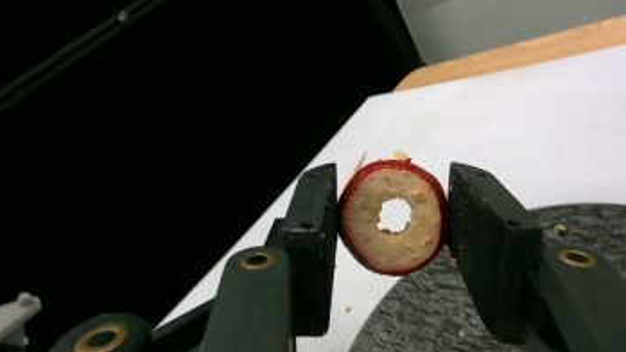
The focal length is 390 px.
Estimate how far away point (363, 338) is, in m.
0.225
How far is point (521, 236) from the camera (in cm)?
7.2
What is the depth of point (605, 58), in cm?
32.9
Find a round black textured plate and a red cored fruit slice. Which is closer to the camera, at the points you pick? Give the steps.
Round black textured plate: at (426, 345), depth ≈ 20.8 cm
Red cored fruit slice: at (393, 250), depth ≈ 9.6 cm
Depths: 9.6 < 20.8
Closer: red cored fruit slice
